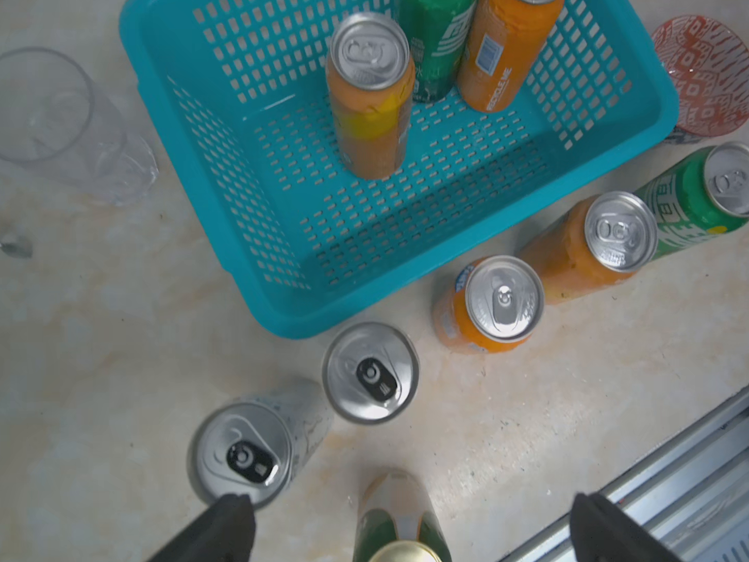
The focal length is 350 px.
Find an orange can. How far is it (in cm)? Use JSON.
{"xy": [518, 10], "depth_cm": 25.0}
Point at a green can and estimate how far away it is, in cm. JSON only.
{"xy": [711, 193], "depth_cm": 24.6}
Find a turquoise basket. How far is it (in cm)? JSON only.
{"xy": [322, 240], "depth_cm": 33.0}
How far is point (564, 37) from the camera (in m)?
0.302
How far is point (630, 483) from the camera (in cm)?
33.1
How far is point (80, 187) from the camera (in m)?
0.279
